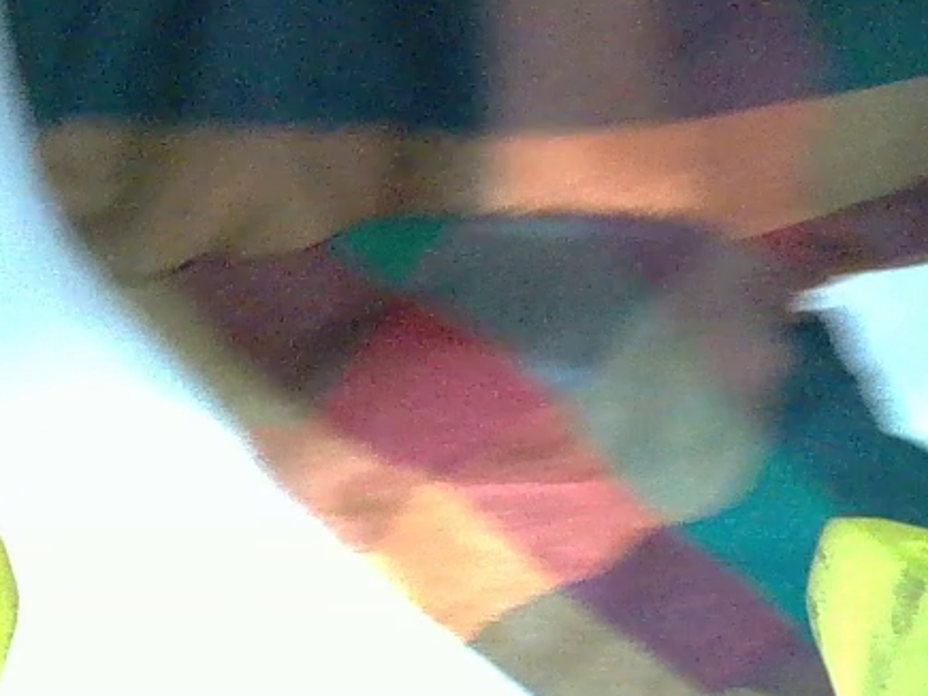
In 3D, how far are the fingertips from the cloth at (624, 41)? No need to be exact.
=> The fingertips are 0.15 m from the cloth at (624, 41).
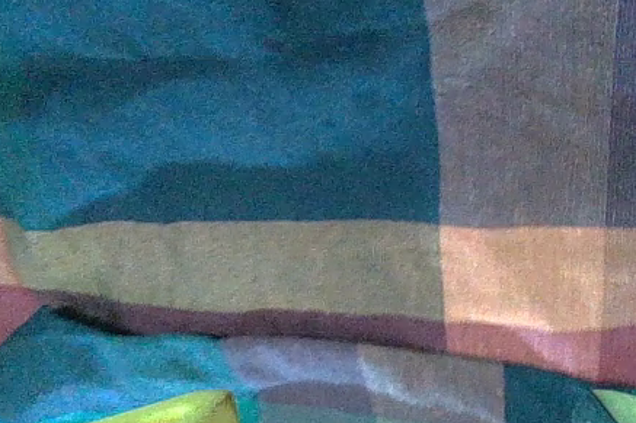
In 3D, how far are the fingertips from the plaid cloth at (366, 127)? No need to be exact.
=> The fingertips are 0.11 m from the plaid cloth at (366, 127).
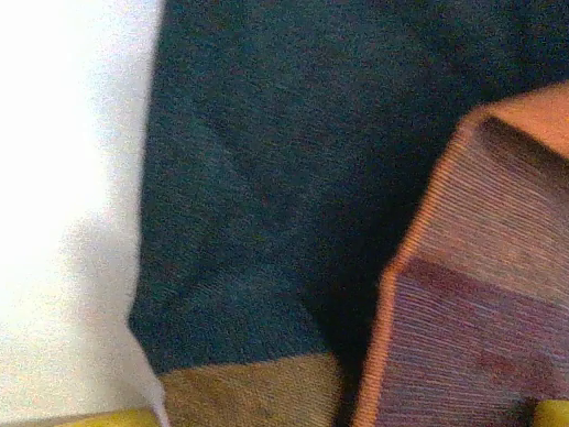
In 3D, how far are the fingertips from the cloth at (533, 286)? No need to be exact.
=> The fingertips are 0.05 m from the cloth at (533, 286).
